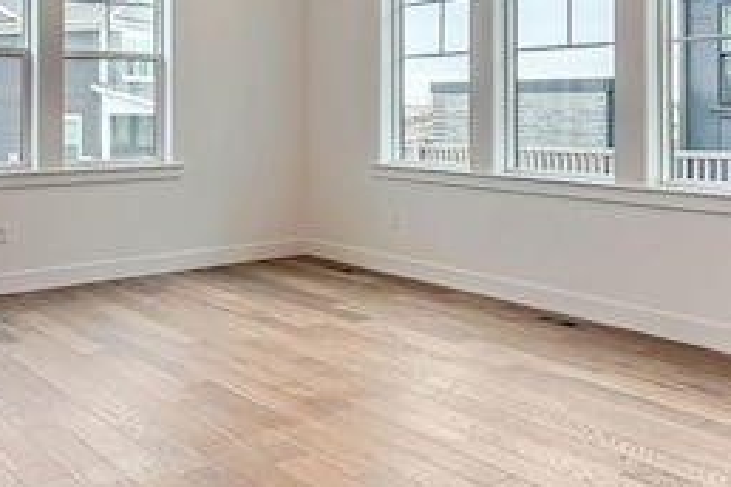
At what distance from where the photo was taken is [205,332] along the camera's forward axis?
458 cm

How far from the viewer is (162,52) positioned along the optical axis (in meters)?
5.89

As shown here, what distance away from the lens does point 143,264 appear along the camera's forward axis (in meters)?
5.91

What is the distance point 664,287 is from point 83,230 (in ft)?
11.1

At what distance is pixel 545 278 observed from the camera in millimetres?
5221

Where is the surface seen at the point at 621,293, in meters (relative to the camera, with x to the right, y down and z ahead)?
(1.28, 0.22, 4.88)

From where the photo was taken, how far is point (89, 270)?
18.5ft

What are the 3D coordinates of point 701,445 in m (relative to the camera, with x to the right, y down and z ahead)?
(1.11, 0.66, 3.36)

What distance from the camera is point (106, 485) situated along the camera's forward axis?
2840 millimetres

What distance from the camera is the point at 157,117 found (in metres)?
5.96

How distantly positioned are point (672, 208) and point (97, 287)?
3.32 meters

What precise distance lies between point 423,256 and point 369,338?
4.65 feet

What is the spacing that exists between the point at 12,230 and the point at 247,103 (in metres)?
1.91

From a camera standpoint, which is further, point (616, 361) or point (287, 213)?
point (287, 213)

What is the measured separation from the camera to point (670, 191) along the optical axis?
459 cm

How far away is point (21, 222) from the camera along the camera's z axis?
5.32 metres

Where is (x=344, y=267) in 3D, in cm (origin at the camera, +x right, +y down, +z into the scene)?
(-17, 15, 635)

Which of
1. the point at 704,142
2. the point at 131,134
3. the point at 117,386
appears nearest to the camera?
the point at 117,386

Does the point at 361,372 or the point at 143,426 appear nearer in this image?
the point at 143,426

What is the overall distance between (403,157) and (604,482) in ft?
11.2

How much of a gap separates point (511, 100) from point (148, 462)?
3254mm

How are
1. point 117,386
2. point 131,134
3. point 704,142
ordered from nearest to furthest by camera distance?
1. point 117,386
2. point 704,142
3. point 131,134
